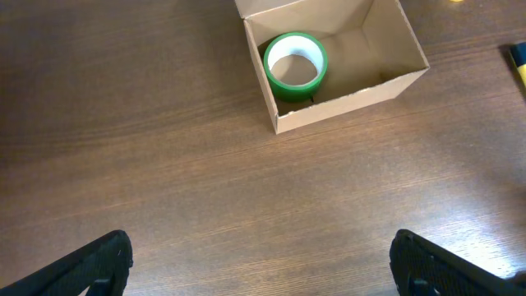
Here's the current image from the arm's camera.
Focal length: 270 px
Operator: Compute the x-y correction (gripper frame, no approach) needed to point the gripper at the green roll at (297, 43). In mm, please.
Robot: right by 49 / up by 38
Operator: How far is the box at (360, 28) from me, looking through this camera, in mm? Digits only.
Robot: 438
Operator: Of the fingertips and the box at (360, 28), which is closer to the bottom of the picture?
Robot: the fingertips
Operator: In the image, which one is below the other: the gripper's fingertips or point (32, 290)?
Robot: point (32, 290)
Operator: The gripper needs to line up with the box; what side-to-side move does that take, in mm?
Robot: right by 159
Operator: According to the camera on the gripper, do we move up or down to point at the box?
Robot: up
